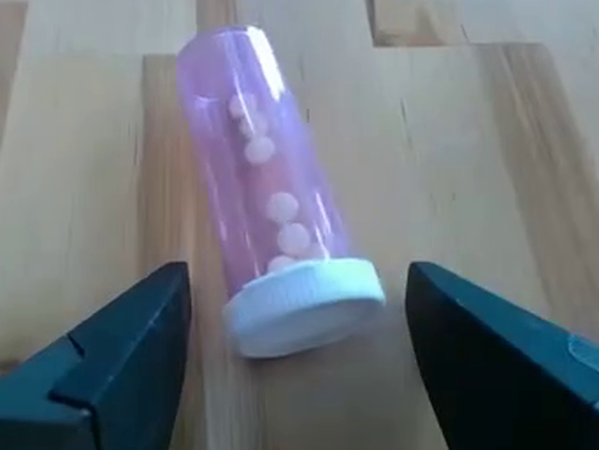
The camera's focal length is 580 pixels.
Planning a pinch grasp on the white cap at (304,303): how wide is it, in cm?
2.7 cm
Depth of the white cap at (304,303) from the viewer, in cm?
9.4 cm
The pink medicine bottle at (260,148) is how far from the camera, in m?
0.117 m
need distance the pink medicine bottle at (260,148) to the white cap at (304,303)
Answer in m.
0.036 m
